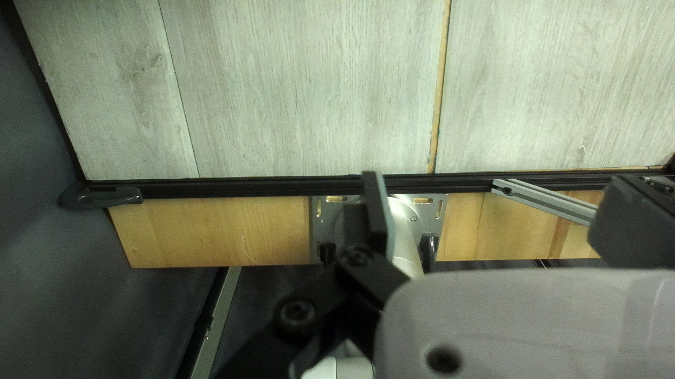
Point 431,290 vs point 356,125, which is nearer the lens? point 431,290
Point 429,230 vs point 596,42, which is nearer the lens? point 596,42
Point 461,331 vs point 364,47, which is nearer the lens? point 461,331
For this image, determine the depth of point 628,219. Use mm. Roughly is fine. 132
Between point 431,290 and point 364,47, what's the distance (mm)? Roughly is fine. 393
